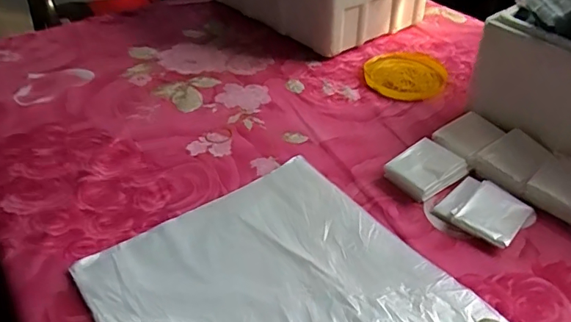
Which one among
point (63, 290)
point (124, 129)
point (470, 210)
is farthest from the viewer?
point (124, 129)

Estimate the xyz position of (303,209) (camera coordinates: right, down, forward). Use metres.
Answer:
(0.021, 0.058, 0.589)

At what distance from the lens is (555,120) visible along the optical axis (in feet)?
2.18

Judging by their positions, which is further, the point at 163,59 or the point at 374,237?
the point at 163,59

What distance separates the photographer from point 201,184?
2.085ft

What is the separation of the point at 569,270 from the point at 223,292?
0.36 m

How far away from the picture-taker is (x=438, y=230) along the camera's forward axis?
0.57m

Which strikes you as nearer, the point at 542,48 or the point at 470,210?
the point at 470,210

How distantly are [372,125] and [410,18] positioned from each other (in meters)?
0.34

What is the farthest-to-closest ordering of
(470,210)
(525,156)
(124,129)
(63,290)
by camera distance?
(124,129) > (525,156) > (470,210) > (63,290)

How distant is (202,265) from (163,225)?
0.07m

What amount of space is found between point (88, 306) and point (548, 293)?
0.46 metres

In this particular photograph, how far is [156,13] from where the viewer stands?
105.6 centimetres

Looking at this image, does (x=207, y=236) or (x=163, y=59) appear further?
(x=163, y=59)

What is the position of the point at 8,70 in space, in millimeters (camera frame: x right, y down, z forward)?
(-468, -153, 835)

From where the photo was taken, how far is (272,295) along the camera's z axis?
0.52 m

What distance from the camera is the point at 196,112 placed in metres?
0.76

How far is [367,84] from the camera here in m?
0.81

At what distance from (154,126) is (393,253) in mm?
406

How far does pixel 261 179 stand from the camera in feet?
2.09

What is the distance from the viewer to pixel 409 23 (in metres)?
0.97

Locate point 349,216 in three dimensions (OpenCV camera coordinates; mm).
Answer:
(74, 64, 572)

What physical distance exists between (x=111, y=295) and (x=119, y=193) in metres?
0.17
